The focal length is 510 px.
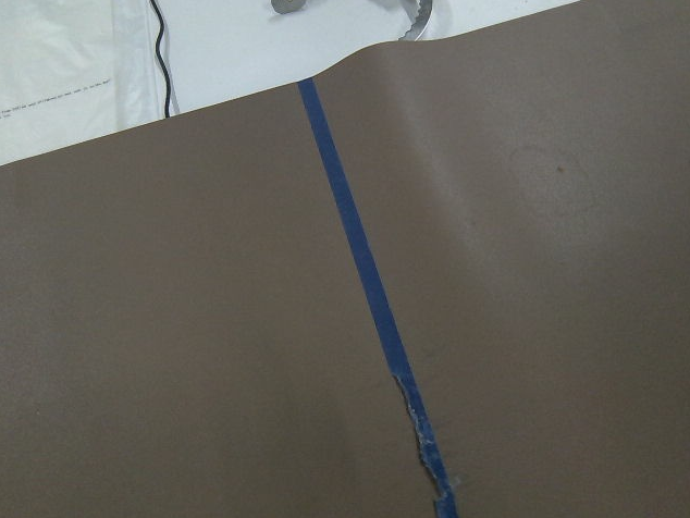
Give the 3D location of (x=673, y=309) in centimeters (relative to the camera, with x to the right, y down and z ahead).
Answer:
(16.1, 2.5, 24.8)

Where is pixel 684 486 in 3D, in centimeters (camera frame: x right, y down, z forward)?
(14.7, 9.9, 21.7)

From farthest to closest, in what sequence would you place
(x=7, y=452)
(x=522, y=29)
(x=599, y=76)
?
1. (x=522, y=29)
2. (x=599, y=76)
3. (x=7, y=452)

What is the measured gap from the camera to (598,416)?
232 mm

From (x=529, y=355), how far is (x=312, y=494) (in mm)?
122

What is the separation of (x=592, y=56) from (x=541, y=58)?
0.031 m

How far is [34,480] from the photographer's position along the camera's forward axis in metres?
0.245

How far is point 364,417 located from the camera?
24.1 centimetres

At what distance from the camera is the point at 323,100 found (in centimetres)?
32.0

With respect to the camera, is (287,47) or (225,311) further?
(287,47)

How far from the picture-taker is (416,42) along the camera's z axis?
330 mm

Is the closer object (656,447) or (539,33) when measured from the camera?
(656,447)

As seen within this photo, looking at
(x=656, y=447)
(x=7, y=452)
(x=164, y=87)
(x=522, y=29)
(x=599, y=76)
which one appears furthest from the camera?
(x=164, y=87)

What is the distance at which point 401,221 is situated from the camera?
28.1 centimetres

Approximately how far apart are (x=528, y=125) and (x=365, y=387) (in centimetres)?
18.1

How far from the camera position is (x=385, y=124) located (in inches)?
12.11

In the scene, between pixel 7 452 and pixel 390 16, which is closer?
pixel 7 452

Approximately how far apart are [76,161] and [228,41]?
0.238m

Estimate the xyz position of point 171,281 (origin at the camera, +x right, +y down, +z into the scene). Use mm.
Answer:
(-96, 12, 281)

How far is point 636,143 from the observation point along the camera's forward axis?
288 mm

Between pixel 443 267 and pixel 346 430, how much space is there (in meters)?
0.097

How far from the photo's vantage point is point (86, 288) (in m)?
0.284
